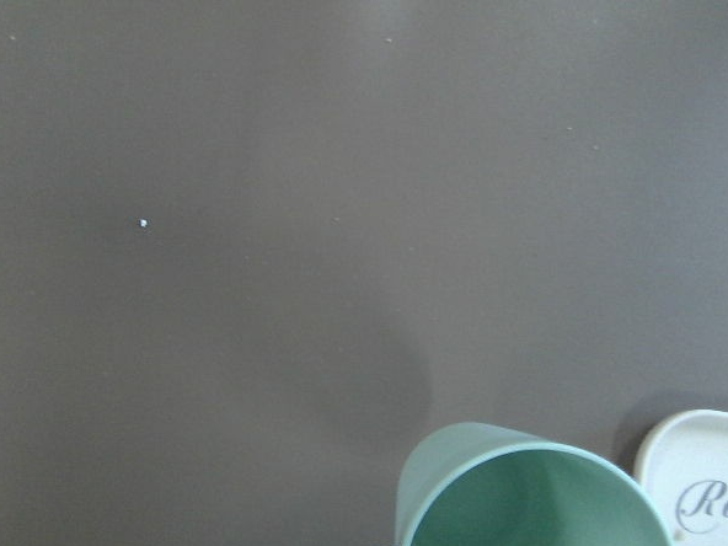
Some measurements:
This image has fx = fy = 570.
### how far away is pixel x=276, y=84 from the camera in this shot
approx. 0.296 m

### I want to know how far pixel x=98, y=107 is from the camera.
approx. 0.286 m

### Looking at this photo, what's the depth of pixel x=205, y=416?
approx. 0.273 m

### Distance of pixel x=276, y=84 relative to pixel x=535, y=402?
approx. 0.210 m

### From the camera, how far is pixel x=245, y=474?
approx. 0.272 m

